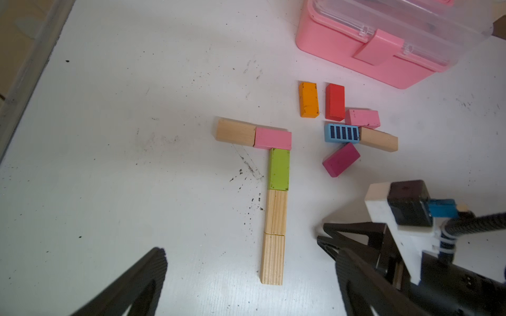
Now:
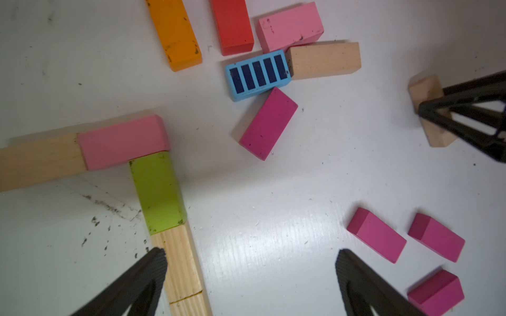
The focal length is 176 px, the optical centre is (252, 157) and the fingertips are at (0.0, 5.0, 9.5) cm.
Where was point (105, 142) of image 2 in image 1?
[266, 135]
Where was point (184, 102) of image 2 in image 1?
[301, 132]
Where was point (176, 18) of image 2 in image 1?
[312, 95]
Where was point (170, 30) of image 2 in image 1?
[308, 100]
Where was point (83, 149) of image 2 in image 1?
[256, 134]
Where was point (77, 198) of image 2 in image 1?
[237, 156]
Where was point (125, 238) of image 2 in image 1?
[251, 187]
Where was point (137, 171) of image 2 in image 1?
[275, 154]
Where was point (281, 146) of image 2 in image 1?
[343, 175]
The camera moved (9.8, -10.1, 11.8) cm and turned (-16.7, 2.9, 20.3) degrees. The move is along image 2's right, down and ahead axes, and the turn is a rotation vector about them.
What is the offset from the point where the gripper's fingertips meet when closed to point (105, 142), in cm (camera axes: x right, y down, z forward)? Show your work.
Same point in image 1: (266, 135)
Lens distortion: small
With the camera's turn undone = (266, 135) rotated by (16.7, -2.9, -20.3) degrees = (239, 78)
Disparity in x = 239 - 105 = 134 px
Pixels from centre = 239 - 252 = -13 px
Depth = (focal length × move right - pixels from centre × move ahead) / disparity = (176 × 9.8 - (-13) × 11.8) / 134 = (1724.8 - (-153.4)) / 134 = 1878.2 / 134 = 14.0 cm
Right of the camera = (x - centre x) × depth / focal length = (105 - 252) × 14.0 / 176 = -11.7 cm
Down from the camera = (y - centre y) × depth / focal length = (142 - 157) × 14.0 / 176 = -1.2 cm
From the fingertips = (right, down, depth) - fingertips = (-11.7, -1.2, 14.0) - (0.0, 5.0, 9.5) = (-11.7, -6.2, 4.5) cm
Is that point where the fingertips would close? no
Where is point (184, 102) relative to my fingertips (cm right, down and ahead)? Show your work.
Same point in image 1: (301, 132)
Lens distortion: small
With the camera's turn undone = (301, 132) rotated by (16.7, -2.9, -20.3) degrees = (274, 61)
Disparity in x = 274 - 184 = 90 px
Pixels from centre = 274 - 252 = 22 px
Depth = (focal length × move right - pixels from centre × move ahead) / disparity = (176 × 9.8 - 22 × 11.8) / 90 = (1724.8 - 259.6) / 90 = 1465.2 / 90 = 16.3 cm
Right of the camera ≈ -6.2 cm
Down from the camera ≈ -4.7 cm
From the fingertips = (right, down, depth) - fingertips = (-6.2, -4.7, 16.3) - (0.0, 5.0, 9.5) = (-6.2, -9.7, 6.8) cm
Is that point where the fingertips would close? no
